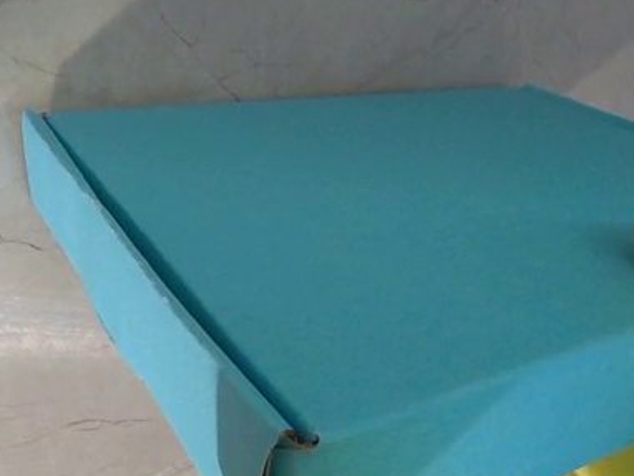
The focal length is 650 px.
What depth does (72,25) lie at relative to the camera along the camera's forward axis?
17.4cm

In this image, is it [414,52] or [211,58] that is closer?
[211,58]

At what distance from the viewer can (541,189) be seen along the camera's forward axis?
0.167 m

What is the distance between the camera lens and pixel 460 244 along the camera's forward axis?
13.6 centimetres

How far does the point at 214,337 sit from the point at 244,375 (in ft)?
0.034

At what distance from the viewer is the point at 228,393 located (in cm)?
9.2

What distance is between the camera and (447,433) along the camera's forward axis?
3.89 inches

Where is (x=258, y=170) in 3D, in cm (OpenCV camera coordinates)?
(-1.4, -1.6, 15.4)

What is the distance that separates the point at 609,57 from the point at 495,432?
0.864 feet

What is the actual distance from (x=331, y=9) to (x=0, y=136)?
114 mm

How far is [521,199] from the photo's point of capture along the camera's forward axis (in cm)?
16.0

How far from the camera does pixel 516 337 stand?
0.364 feet

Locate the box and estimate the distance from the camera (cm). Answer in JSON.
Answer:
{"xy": [407, 267], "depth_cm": 12.4}

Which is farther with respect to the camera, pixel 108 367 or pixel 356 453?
pixel 108 367

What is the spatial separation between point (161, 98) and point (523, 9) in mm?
158

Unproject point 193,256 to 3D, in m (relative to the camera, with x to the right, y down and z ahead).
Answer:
(-0.022, 0.003, 0.117)

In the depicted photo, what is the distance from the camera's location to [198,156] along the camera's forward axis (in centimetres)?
15.6

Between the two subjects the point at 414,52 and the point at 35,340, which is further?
the point at 414,52
